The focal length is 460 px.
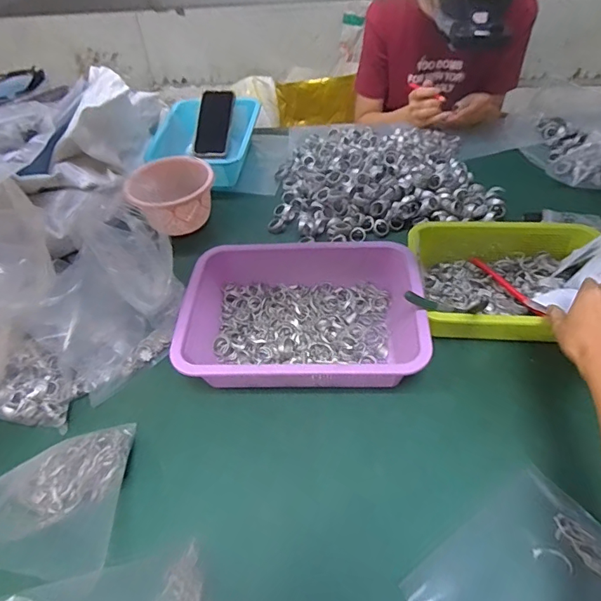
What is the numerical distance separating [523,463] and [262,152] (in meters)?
0.802

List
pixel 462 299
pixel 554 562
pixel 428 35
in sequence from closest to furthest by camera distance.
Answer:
pixel 554 562 → pixel 462 299 → pixel 428 35

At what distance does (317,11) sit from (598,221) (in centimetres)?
141.3

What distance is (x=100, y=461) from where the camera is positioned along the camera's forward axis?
504 mm

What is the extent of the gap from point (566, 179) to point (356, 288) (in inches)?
18.97

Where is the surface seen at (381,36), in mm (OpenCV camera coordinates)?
(186, -602, 1059)

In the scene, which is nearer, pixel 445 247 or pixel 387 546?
pixel 387 546

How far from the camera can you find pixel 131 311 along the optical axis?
2.125ft

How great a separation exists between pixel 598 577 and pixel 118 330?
60.9 centimetres

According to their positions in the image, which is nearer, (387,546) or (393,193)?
(387,546)

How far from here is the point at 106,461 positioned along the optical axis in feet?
1.654

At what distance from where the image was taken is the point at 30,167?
0.699 metres

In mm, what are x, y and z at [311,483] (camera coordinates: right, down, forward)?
(13, 201, 494)

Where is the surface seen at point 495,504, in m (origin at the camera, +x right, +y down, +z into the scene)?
(0.200, 0.209, 0.457)

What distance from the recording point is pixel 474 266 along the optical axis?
0.681 meters

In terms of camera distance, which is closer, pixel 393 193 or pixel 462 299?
pixel 462 299

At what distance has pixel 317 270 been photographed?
679 mm

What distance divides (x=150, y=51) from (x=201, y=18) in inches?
9.29

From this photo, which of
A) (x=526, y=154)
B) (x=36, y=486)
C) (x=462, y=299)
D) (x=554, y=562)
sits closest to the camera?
(x=554, y=562)

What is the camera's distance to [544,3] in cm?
165.2

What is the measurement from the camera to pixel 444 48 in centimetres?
107.6

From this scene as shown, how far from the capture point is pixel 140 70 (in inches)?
72.90

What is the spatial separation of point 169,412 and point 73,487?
0.424 feet
